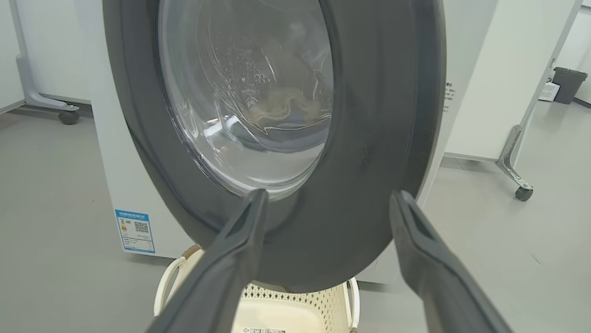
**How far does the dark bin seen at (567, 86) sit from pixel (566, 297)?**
307.2cm

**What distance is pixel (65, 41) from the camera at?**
116.6cm

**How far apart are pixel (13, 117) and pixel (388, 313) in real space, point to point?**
149.3cm

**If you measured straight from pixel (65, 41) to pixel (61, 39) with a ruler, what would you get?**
1.6cm

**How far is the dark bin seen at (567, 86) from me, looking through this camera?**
278.0cm

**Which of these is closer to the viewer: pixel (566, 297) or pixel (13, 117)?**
Pixel (566, 297)

